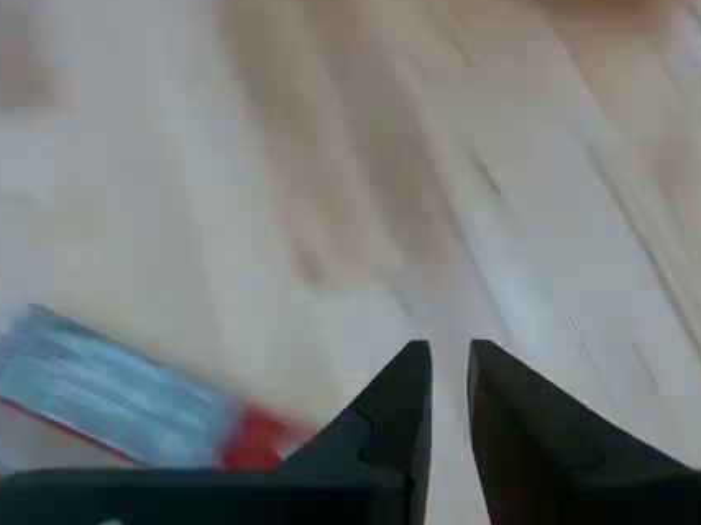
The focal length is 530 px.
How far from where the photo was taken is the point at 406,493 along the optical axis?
0.056 meters

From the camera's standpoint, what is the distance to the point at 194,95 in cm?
30.2

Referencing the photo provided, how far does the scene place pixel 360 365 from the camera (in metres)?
0.233

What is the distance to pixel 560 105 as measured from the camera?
281mm

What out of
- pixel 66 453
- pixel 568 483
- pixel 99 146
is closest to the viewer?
pixel 568 483

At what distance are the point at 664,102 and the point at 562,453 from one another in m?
0.284

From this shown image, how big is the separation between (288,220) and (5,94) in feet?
0.604

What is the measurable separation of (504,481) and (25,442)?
0.217 m

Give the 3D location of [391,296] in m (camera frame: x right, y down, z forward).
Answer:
(0.019, 0.016, 0.246)

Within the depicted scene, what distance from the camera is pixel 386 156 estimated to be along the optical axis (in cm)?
27.6

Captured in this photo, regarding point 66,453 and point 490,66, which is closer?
point 66,453

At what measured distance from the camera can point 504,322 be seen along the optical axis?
238 millimetres

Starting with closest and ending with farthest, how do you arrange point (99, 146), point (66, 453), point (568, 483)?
point (568, 483) → point (66, 453) → point (99, 146)

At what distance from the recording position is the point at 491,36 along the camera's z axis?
0.303m

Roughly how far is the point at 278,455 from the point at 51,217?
166 millimetres

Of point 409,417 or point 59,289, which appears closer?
point 409,417

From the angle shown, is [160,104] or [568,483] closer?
[568,483]

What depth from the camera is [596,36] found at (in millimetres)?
297

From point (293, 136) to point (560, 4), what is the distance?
0.178m

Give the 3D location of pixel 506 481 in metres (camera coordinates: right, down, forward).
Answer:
(0.023, 0.033, 0.078)

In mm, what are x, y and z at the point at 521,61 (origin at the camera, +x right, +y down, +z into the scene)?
(96, -113, 294)

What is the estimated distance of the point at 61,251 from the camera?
0.875 feet

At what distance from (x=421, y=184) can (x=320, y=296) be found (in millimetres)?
76
